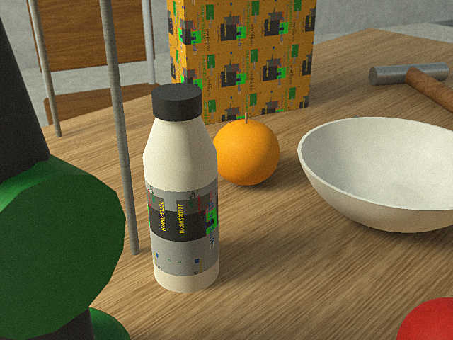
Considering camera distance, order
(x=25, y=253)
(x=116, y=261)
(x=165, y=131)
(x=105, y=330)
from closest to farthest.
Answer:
(x=25, y=253), (x=116, y=261), (x=105, y=330), (x=165, y=131)

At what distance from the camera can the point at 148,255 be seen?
0.373 meters

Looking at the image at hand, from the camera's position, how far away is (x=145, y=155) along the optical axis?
11.91 inches

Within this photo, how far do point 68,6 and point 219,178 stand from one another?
1.435 m

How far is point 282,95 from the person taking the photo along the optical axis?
0.607 m

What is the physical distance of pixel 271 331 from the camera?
0.307 m

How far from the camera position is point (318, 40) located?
13.986ft

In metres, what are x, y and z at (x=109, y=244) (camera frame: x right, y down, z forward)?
(-0.049, 0.031, 0.203)

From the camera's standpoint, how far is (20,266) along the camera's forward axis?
0.172m

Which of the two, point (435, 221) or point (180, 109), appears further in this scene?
point (435, 221)

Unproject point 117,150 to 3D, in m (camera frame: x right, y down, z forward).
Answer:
(-0.118, -0.021, 0.527)

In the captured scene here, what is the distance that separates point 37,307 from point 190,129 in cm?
13.9

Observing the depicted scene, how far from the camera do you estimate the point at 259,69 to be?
57.8 cm

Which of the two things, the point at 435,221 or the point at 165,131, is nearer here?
the point at 165,131

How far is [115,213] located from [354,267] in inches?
8.61

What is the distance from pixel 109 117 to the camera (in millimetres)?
605

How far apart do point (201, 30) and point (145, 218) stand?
22.6 centimetres
